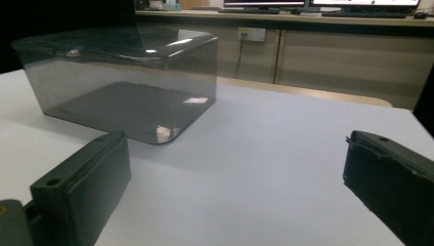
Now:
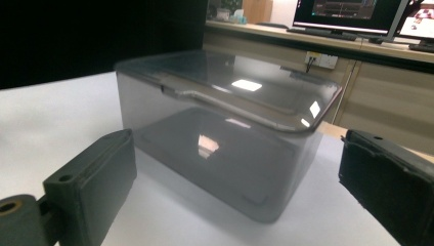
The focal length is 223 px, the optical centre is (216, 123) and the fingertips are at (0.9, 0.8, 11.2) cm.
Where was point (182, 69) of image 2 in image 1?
[82, 38]
